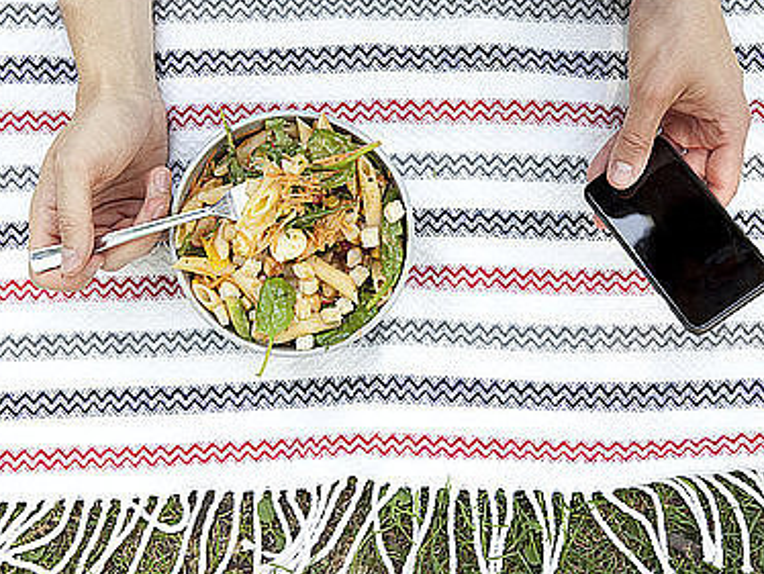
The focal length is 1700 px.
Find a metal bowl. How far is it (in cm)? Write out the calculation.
Location: (244, 133)
Edges: (217, 135), (370, 327)
Size in the image = √((370 - 217)² + (327 - 135)²) = 246 px
Real size ≈ 17.6 cm
Distance = focal length · real size / size in the image = 1700 · 17.6 / 246 = 121.6 cm
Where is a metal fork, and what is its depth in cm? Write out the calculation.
Location: (146, 229)
Edges: (29, 264), (248, 199)
Size in the image = √((248 - 29)² + (264 - 199)²) = 228 px
Real size ≈ 15.9 cm
Distance = focal length · real size / size in the image = 1700 · 15.9 / 228 = 118.6 cm
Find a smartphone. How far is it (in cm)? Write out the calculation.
Location: (683, 240)
Edges: (605, 176), (740, 305)
Size in the image = √((740 - 605)² + (305 - 176)²) = 187 px
Real size ≈ 13.3 cm
Distance = focal length · real size / size in the image = 1700 · 13.3 / 187 = 120.9 cm
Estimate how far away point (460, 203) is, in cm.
128.4
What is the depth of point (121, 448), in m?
1.29
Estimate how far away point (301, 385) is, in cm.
128.5
